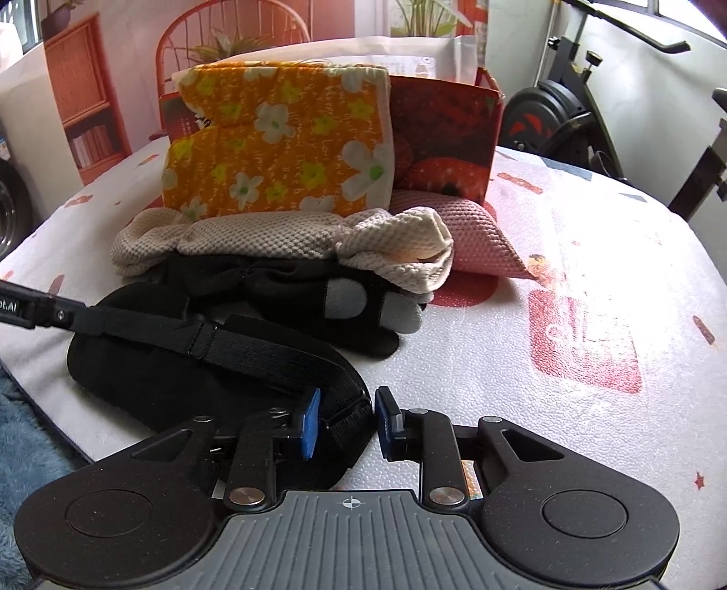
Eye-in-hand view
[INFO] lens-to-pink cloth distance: 225 millimeters
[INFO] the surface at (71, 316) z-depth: 172 millimeters
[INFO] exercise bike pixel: (559, 114)
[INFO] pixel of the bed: no bed in view
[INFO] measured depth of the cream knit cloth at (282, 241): 219 millimeters
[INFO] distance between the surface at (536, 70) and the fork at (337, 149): can't see any fork
